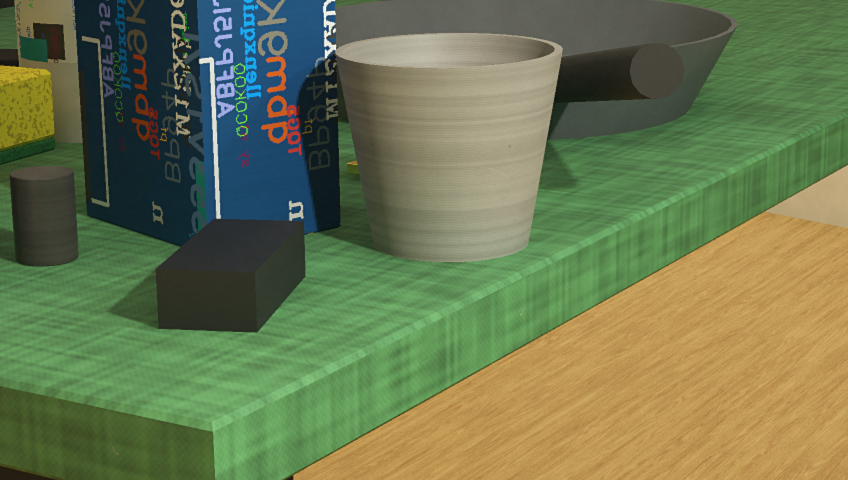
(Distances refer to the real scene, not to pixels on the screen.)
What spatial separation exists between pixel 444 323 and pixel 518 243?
0.083m

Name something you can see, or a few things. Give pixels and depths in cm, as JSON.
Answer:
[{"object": "cylinder", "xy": [44, 215], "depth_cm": 71.0}, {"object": "cup", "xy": [449, 139], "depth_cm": 69.3}]

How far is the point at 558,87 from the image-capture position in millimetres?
861

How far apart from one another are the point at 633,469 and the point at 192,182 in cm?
237.4

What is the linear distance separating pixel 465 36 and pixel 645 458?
2.378m

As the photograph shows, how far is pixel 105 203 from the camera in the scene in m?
0.778

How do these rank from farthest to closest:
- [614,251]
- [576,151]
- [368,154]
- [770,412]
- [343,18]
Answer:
1. [770,412]
2. [343,18]
3. [576,151]
4. [614,251]
5. [368,154]

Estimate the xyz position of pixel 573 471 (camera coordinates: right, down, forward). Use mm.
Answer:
(239, 370, 3024)

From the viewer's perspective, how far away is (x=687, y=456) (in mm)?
3080

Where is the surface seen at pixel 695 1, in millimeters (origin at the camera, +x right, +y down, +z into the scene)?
(204, -180, 1425)

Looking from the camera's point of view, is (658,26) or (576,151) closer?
(576,151)

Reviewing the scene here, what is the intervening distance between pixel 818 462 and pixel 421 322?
251.0 centimetres

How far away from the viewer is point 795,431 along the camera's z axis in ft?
10.449

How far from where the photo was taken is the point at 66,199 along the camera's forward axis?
2.342 ft

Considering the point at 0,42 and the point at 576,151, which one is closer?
the point at 576,151

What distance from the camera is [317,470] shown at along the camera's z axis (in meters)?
3.043

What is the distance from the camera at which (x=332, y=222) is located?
763 mm

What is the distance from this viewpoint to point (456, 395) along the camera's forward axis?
3.386 metres
